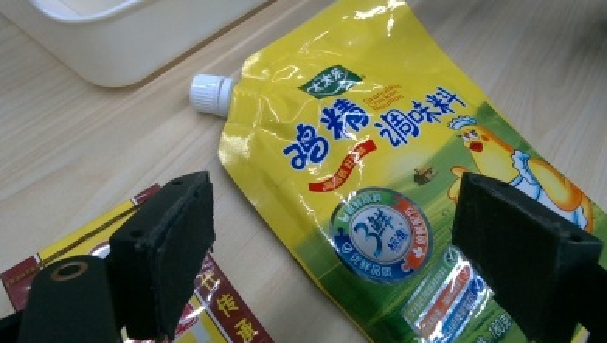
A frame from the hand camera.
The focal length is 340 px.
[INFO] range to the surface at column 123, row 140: 174 mm.
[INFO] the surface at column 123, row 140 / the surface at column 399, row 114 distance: 143 mm.
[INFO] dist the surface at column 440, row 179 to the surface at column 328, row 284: 70 mm.
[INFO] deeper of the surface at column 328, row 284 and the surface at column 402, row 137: The surface at column 402, row 137.
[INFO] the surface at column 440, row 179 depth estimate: 154 mm.
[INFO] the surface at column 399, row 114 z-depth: 173 mm.
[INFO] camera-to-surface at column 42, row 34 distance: 166 mm.
